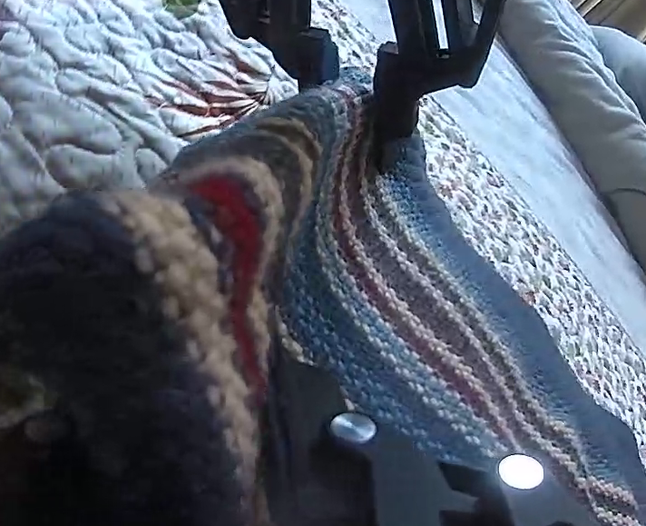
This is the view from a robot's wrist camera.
I'm checking: point [541, 157] further than 200 centimeters from the camera? (yes/no)
No
Under 100 centimeters from the camera, point [522, 44]? (yes/no)
Yes
If you stretched a string from point [577, 276] straight to point [320, 38], how long would it be in centimetres? Number only.
37.8
Need to know the nearer one: point [185, 73] or point [320, 38].
point [320, 38]
Tell me the distance between the camera and point [537, 165]. In centimetres, please. Number only.
60.3
What is the distance between point [541, 157] and point [522, 44], measured point to point in centimetres? Number only.
29.1
How far off is point [561, 147] from whoever took this picture in centimetres? Number only.
72.5
Tell me the distance from the viewpoint to point [577, 276]. In centimetres, please. Number only.
48.4
